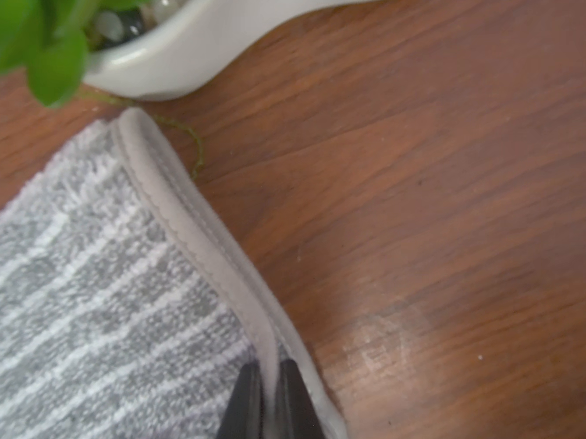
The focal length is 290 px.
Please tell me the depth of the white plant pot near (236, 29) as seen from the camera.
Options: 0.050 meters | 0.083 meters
0.083 meters
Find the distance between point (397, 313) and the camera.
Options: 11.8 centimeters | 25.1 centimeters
11.8 centimeters
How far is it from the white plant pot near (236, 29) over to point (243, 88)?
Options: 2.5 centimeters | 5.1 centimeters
2.5 centimeters
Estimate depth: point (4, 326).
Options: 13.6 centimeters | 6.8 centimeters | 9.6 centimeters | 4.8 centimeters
9.6 centimeters
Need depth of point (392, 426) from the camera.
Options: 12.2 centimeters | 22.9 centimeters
12.2 centimeters
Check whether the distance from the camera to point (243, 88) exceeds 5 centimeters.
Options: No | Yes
Yes
